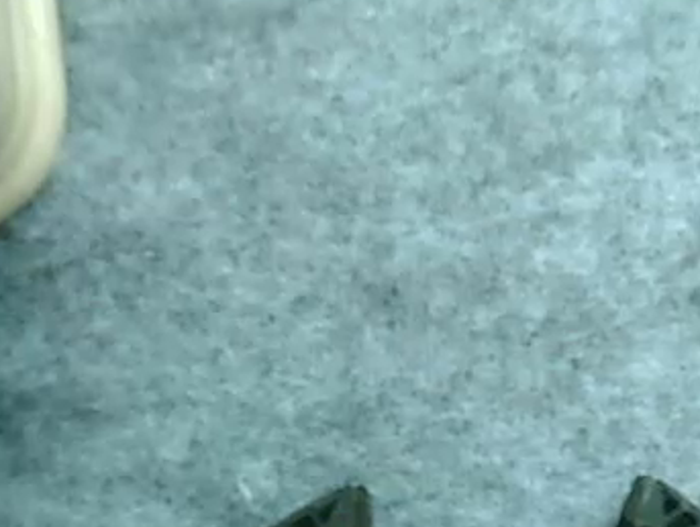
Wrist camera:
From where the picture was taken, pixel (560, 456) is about 13.0 centimetres away.
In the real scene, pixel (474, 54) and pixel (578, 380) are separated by 5.0 centimetres, point to point.
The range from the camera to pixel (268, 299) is 13.4 centimetres.
